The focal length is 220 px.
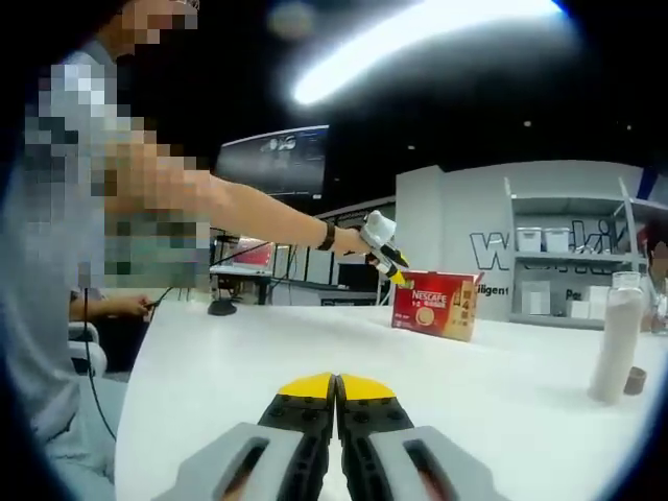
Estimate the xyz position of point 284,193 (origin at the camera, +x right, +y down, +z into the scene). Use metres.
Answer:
(-0.205, -0.305, 0.824)

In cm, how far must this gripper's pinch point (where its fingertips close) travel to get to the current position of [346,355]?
25.6

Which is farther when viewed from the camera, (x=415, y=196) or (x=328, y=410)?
(x=415, y=196)

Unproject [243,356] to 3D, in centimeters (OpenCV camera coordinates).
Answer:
(-13.8, 12.9, 29.2)

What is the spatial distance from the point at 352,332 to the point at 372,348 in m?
0.126

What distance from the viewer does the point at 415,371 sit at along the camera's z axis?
0.300m

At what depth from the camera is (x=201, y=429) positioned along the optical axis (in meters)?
0.114

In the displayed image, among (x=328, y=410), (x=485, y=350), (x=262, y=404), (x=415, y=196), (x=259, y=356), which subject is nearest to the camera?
(x=328, y=410)

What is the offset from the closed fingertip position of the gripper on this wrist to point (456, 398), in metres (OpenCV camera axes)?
(0.135, 0.100, 0.077)

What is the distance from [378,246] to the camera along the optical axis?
52.7 cm

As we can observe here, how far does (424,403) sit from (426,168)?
3.176m

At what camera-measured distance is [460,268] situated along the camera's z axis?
2.474 metres

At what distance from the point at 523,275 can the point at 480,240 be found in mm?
712

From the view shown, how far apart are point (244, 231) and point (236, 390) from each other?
0.296 metres

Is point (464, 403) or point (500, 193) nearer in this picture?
point (464, 403)

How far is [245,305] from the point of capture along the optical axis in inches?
29.64

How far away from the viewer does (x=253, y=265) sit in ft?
2.820

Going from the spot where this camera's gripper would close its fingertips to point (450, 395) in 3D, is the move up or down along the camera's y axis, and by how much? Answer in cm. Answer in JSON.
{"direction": "down", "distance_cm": 10.0}

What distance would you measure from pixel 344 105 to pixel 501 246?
94.19 inches

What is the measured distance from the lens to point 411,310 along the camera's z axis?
59.2 cm

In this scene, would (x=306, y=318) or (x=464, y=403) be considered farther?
(x=306, y=318)

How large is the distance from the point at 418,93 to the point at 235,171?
6.151 feet

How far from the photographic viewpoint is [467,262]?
2.415m

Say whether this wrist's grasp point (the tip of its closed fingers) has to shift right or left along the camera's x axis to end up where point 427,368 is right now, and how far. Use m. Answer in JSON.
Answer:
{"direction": "right", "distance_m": 0.136}

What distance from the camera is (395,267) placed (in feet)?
1.853

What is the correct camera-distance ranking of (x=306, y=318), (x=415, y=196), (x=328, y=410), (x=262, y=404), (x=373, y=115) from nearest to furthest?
(x=328, y=410), (x=262, y=404), (x=306, y=318), (x=373, y=115), (x=415, y=196)

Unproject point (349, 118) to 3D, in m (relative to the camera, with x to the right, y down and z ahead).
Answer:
(0.150, -1.731, 2.077)
